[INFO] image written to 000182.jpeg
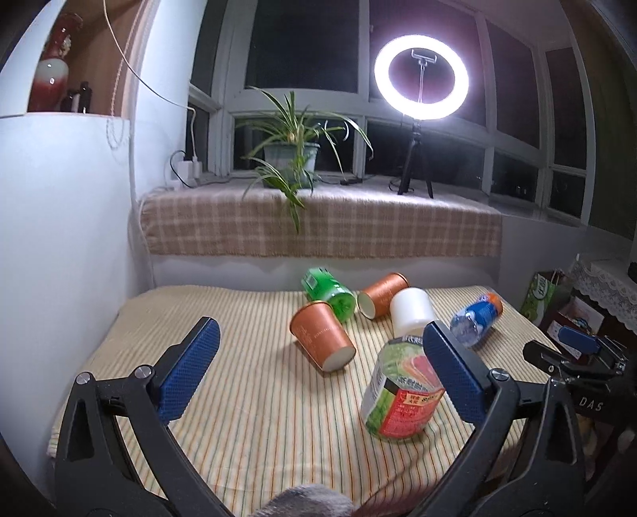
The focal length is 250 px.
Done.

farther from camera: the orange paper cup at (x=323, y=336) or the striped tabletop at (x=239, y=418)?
orange paper cup

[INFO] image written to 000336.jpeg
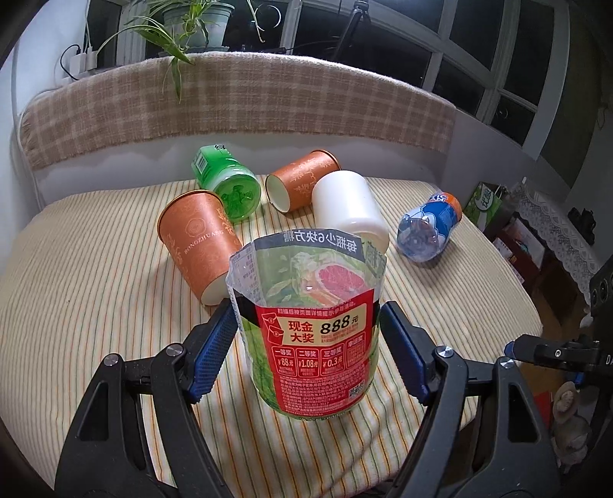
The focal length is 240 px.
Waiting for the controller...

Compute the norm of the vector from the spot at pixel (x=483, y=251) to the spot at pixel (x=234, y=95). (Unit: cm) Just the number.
48.8

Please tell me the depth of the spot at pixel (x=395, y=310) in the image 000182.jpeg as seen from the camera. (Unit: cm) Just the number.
37.6

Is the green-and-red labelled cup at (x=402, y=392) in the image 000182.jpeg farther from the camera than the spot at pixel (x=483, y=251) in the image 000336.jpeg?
No.

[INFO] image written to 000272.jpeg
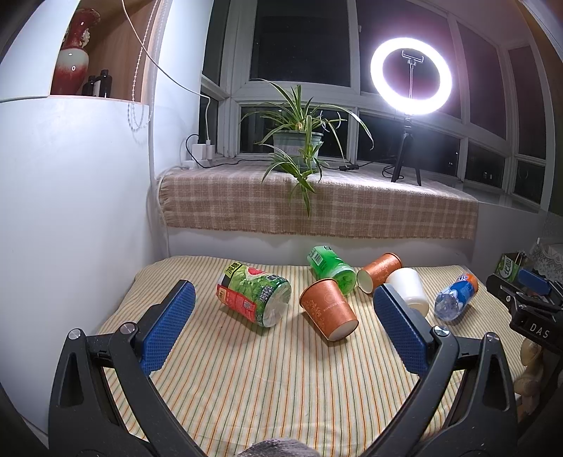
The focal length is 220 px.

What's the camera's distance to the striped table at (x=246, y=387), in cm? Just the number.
21.0

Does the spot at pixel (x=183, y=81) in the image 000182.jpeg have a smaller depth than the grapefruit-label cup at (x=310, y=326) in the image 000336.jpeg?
No.

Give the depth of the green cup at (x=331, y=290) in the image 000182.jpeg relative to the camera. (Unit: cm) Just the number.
39.9

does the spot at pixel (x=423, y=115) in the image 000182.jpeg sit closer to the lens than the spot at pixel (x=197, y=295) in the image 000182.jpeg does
No.

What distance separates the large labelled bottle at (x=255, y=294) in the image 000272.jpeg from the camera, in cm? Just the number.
29.4

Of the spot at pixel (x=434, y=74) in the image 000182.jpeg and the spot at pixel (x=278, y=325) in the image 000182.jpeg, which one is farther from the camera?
spot at pixel (x=434, y=74) in the image 000182.jpeg

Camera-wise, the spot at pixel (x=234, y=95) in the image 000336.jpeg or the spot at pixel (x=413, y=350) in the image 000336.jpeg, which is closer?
spot at pixel (x=413, y=350) in the image 000336.jpeg

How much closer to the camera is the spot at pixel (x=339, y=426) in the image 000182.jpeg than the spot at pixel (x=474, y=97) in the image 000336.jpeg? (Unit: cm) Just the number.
99.7

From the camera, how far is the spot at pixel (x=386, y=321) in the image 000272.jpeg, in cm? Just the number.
8.8

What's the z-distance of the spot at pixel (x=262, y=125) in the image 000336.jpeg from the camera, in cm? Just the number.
34.5

